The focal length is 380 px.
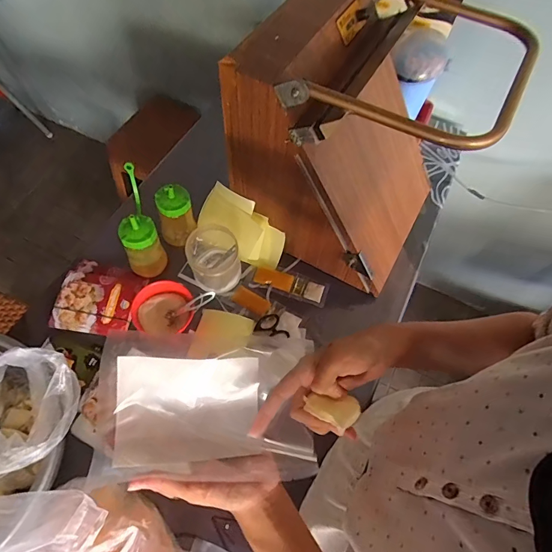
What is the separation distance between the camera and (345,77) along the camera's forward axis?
545 mm

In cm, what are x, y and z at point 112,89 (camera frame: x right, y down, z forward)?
(-64.4, -73.1, 149.4)

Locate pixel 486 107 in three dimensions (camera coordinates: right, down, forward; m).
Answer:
(0.507, -0.406, 0.925)

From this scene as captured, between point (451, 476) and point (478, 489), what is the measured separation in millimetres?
22

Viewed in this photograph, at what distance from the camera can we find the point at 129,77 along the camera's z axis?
4.635 feet

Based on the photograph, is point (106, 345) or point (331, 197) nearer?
point (331, 197)

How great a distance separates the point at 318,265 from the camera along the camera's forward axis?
2.438 feet

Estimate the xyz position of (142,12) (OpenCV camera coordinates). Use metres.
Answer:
(-0.403, -0.790, 1.143)

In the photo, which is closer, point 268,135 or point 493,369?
point 493,369

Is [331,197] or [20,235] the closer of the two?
[331,197]

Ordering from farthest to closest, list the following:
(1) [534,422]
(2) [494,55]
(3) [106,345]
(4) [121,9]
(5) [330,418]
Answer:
(4) [121,9]
(2) [494,55]
(3) [106,345]
(5) [330,418]
(1) [534,422]

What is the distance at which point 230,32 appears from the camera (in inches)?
42.97

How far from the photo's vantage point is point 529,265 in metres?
1.277

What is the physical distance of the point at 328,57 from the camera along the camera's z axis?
534 millimetres

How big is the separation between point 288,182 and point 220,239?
189 millimetres

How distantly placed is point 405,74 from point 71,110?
1513mm

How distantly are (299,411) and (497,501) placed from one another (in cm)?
17.1

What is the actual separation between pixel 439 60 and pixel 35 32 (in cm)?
145.2

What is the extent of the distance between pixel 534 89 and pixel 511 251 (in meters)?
0.606

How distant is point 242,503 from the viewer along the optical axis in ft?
1.056

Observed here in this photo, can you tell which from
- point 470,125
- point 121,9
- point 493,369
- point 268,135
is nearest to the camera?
point 493,369

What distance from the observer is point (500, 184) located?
1059 mm

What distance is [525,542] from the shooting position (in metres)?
0.196
